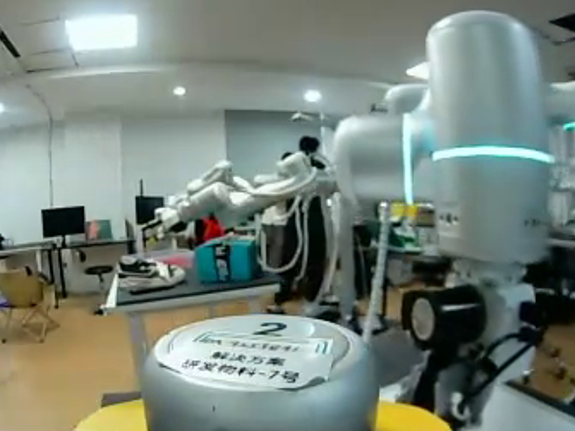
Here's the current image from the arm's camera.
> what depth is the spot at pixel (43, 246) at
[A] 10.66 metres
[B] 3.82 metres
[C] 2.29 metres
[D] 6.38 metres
[B]
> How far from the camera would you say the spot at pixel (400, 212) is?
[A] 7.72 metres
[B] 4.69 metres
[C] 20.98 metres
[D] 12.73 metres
[B]
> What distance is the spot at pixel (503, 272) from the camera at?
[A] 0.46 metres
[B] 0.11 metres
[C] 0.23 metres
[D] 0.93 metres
[C]
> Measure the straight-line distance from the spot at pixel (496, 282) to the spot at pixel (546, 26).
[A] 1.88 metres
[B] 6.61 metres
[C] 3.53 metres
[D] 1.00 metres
[C]
